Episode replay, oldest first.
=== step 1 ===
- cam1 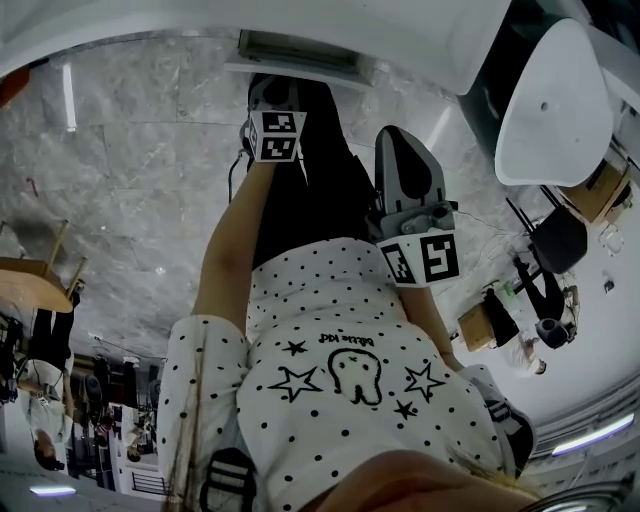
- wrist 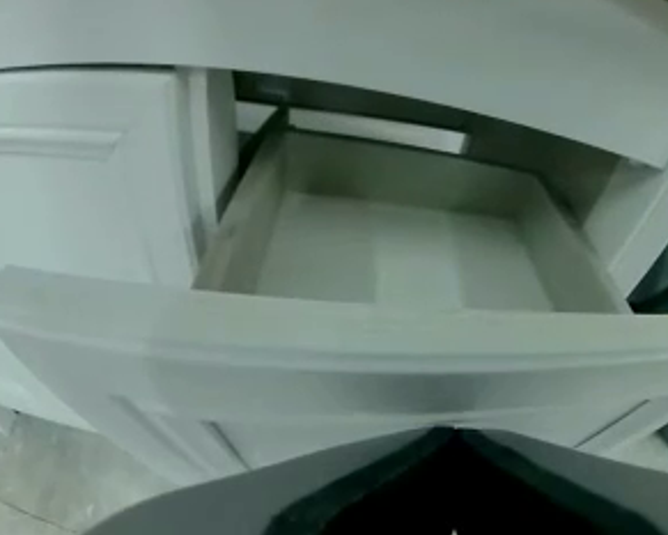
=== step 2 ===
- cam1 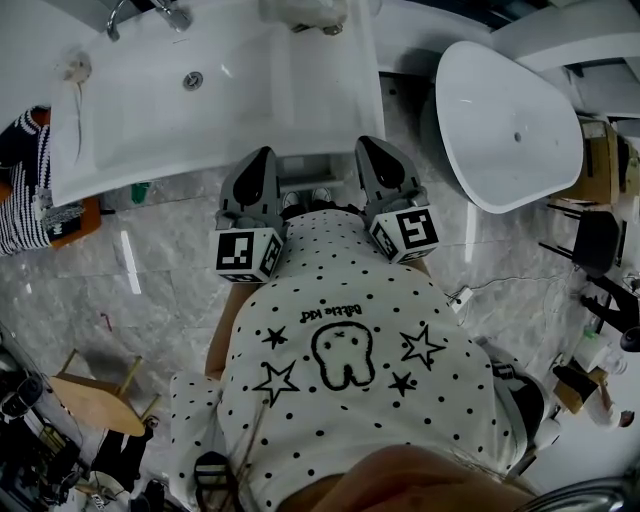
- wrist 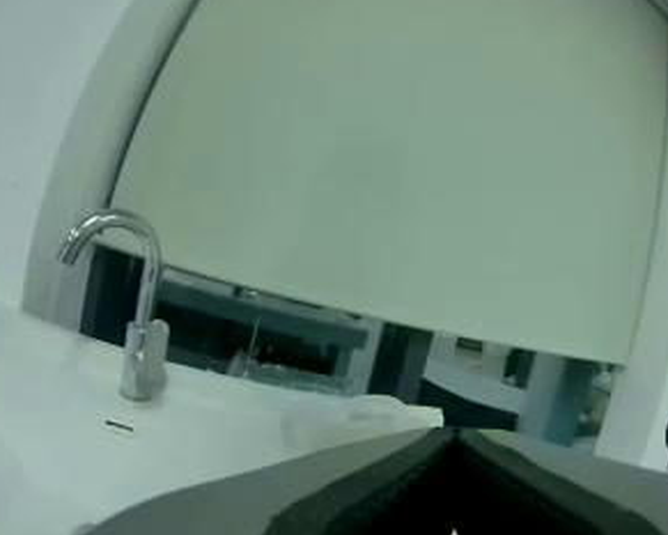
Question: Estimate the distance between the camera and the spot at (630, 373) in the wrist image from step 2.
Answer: 84.9 cm.

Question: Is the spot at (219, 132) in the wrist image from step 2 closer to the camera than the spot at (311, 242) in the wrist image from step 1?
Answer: No.

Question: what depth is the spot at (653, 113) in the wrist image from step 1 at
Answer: 12.0 cm.

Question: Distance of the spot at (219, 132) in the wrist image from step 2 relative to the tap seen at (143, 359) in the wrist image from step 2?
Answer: 47.8 cm.

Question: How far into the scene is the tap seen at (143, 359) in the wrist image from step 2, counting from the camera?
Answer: 45.9 cm.

